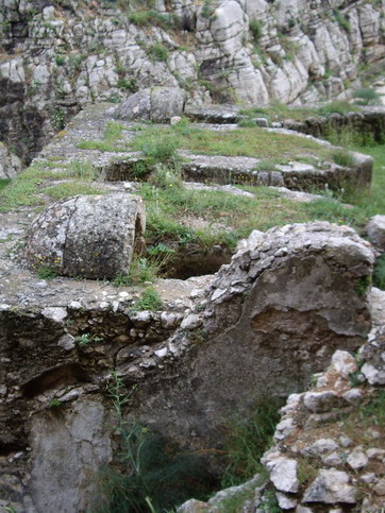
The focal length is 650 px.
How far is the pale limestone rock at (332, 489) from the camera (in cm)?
274.2
